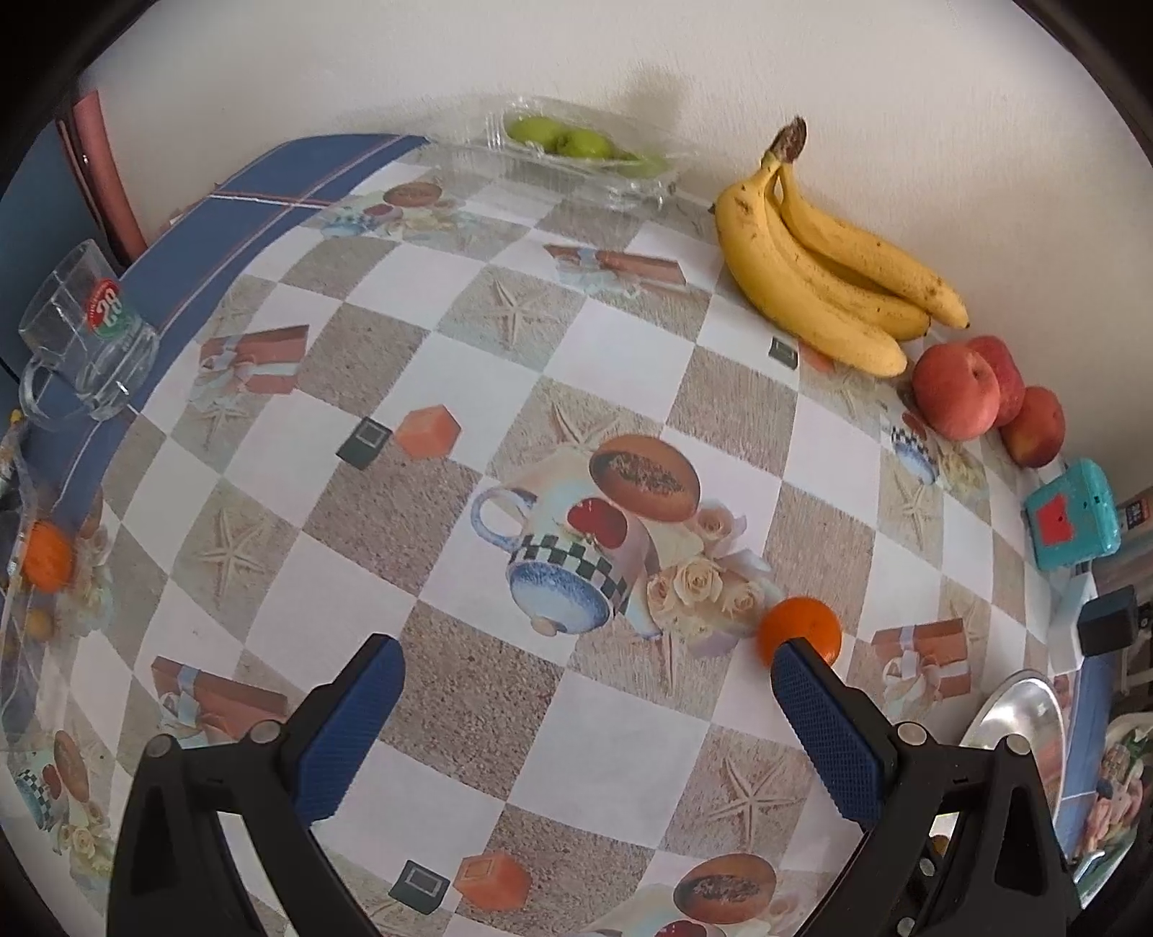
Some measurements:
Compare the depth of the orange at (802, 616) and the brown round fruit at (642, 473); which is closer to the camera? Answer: The orange.
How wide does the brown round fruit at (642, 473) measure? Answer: 5.2cm.
